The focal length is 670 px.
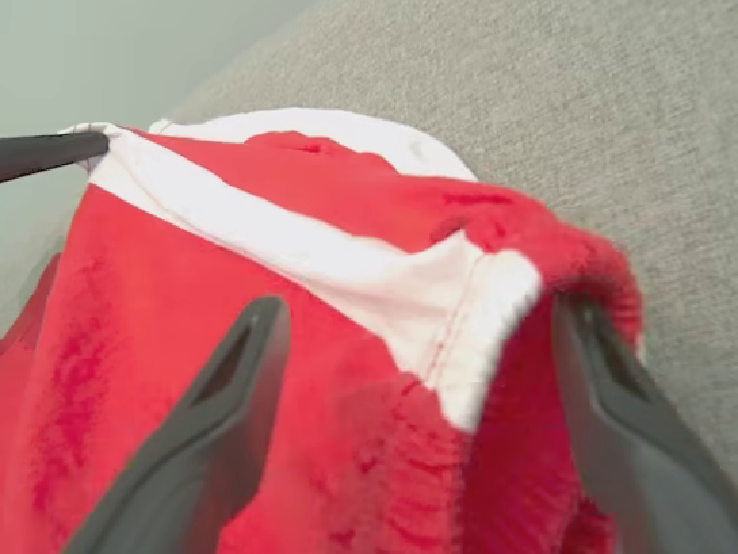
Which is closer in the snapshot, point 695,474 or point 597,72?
point 695,474

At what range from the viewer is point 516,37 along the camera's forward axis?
0.669 feet

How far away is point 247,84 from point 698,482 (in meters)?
0.308

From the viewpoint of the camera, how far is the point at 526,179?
17.1 cm

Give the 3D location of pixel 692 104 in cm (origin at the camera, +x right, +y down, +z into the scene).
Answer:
(7.4, -4.0, 15.1)

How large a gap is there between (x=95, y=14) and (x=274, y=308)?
2.413ft

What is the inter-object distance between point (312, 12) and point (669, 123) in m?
0.239

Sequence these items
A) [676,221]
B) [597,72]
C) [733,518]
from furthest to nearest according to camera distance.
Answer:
[597,72] > [676,221] > [733,518]

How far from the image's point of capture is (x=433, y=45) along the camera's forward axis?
232mm

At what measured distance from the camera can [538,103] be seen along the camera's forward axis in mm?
183

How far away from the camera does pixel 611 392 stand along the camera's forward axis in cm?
8.4

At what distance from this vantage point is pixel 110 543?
6.7 cm

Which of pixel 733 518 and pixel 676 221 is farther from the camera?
pixel 676 221

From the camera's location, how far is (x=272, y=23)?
718mm

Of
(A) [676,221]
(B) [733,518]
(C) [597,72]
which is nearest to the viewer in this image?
(B) [733,518]

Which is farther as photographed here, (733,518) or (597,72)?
(597,72)

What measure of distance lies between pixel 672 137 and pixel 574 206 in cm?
2.7

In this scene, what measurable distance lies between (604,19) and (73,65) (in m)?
0.740

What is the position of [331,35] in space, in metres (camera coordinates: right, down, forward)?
(-0.018, -0.109, 0.302)

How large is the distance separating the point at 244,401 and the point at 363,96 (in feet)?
0.590

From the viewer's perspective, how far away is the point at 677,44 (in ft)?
0.531

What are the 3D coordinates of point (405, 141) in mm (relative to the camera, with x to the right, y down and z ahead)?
(11, -40, 199)

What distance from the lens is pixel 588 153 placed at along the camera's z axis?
0.535 feet
